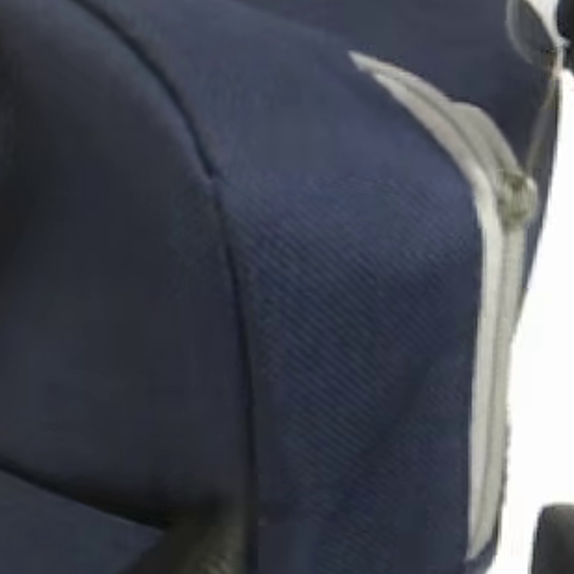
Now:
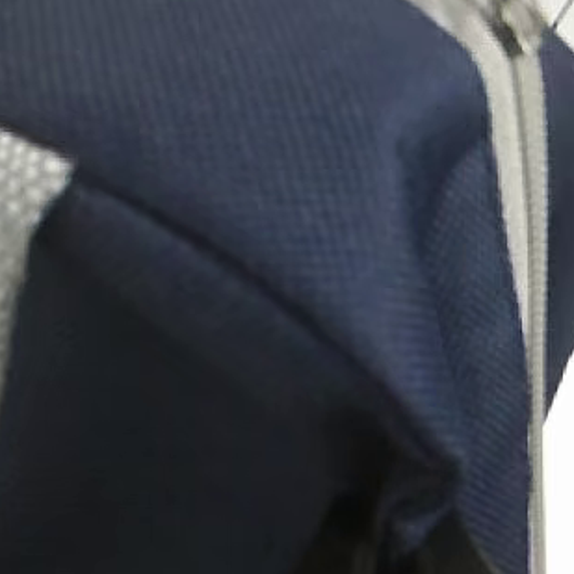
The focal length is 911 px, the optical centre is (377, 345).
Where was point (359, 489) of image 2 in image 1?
moved
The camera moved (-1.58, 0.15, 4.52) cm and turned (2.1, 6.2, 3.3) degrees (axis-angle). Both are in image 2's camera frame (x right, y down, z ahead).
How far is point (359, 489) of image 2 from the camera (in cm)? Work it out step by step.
Match in image 1: it moved, so can't triangulate
Estimated depth ≈ 11.3 cm
